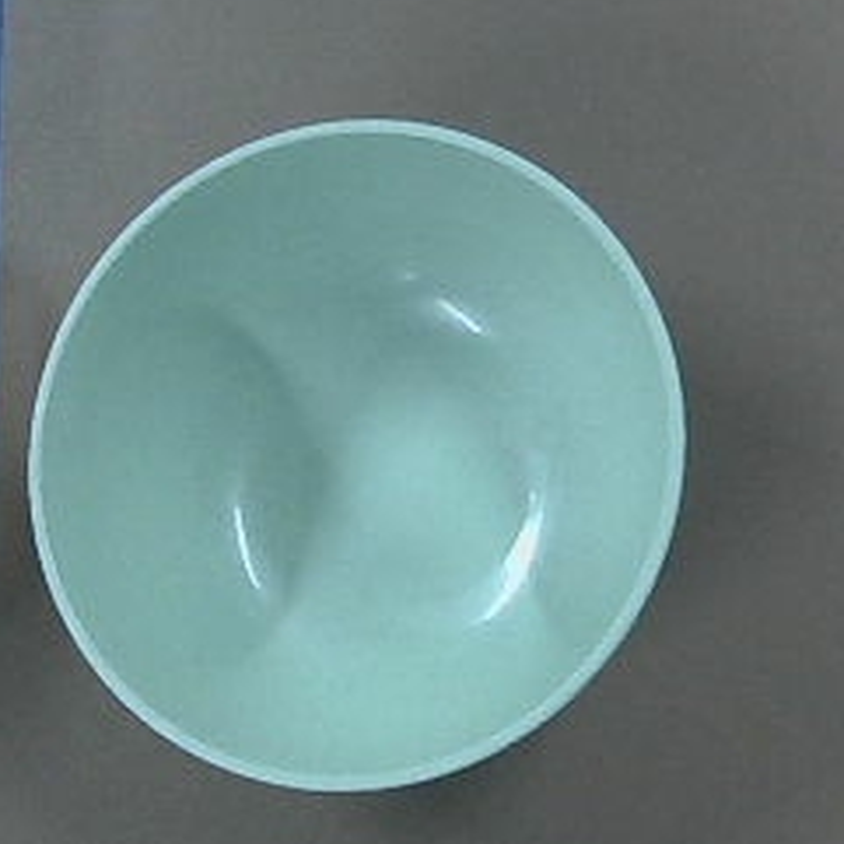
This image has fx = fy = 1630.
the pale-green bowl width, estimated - 0.134 m
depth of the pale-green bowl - 0.376 m
